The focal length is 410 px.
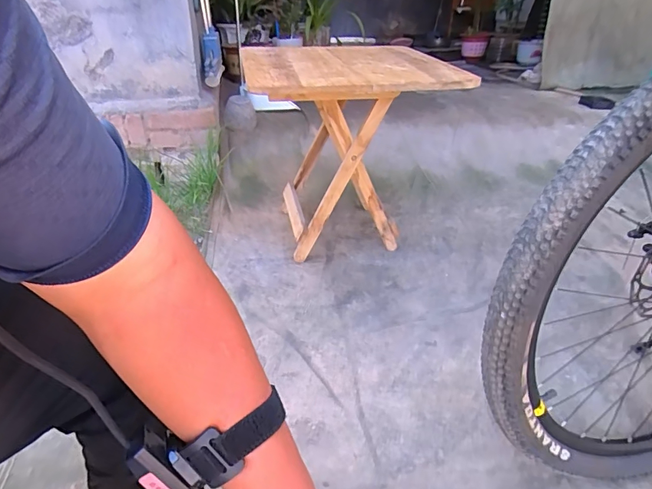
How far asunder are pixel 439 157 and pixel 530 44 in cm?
118.4

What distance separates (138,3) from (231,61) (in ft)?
4.24

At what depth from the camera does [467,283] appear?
42.42 inches

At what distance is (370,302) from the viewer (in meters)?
1.02

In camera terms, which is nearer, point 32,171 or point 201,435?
point 32,171

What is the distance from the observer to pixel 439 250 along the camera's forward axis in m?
1.21

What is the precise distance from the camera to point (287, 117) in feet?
6.49

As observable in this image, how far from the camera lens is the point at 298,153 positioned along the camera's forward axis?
5.502 ft

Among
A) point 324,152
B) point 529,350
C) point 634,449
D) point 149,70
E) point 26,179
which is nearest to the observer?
point 26,179

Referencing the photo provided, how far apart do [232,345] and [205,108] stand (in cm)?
148.4

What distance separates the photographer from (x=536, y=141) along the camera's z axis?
1.65 metres

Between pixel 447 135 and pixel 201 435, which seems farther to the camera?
pixel 447 135

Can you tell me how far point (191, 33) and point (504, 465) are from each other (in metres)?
1.66

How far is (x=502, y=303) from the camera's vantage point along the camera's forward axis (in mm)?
461

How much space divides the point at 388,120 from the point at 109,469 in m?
1.76

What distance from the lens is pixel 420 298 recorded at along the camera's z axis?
104.1 centimetres

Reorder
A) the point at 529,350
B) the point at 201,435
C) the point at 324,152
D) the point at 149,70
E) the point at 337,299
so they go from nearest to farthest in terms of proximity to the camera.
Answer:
the point at 201,435 < the point at 529,350 < the point at 337,299 < the point at 149,70 < the point at 324,152

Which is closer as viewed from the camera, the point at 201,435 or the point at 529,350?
the point at 201,435

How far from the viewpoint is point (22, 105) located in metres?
0.16

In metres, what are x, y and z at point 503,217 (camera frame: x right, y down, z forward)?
(0.552, -0.086, 1.322)

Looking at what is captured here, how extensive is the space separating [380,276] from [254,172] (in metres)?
0.80

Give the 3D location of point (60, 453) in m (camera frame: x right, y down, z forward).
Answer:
(-0.461, 0.363, 0.697)

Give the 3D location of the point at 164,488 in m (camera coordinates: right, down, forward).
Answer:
(-0.114, 0.172, 0.286)
